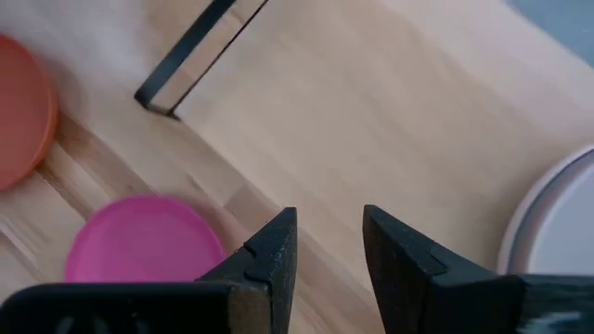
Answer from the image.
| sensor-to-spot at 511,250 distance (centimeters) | 17.0 |
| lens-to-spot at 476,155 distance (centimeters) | 18.8 |
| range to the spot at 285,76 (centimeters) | 20.4 |
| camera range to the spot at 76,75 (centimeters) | 38.1 |
